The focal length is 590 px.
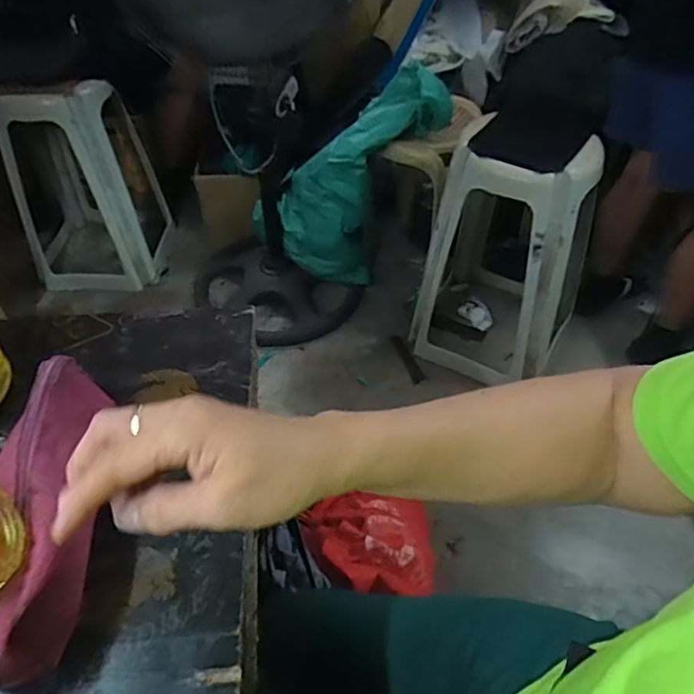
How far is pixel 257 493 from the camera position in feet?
0.932

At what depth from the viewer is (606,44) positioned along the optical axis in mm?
1538

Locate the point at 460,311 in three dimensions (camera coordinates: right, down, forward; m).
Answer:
(0.313, -0.097, 1.618)

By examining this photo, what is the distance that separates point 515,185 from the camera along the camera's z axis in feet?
3.639

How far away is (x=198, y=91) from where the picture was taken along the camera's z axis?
181.6 centimetres

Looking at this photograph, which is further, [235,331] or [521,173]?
[521,173]

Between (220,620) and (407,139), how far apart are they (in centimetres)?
122.1

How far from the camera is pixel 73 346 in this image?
547 millimetres

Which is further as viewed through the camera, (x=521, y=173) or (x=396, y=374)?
(x=396, y=374)

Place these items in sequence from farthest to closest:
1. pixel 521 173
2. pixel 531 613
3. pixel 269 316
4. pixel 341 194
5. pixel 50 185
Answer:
pixel 50 185
pixel 269 316
pixel 341 194
pixel 521 173
pixel 531 613

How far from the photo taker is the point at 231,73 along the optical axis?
4.595 ft

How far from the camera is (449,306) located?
1619mm

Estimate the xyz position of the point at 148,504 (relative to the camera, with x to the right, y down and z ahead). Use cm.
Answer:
(-9.7, 7.7, 28.6)

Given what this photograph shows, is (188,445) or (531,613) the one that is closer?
(188,445)

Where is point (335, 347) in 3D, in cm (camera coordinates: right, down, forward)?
(-3.0, 0.1, 153.4)

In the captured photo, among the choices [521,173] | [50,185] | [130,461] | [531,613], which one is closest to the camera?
[130,461]

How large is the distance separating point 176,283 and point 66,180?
51.0cm

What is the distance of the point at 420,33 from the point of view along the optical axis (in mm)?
1792

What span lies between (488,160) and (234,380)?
2.649ft

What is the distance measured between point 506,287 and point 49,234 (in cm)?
151.2

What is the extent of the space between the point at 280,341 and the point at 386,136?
639 mm

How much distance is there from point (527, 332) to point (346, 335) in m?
0.481

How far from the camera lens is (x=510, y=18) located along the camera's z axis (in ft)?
6.613
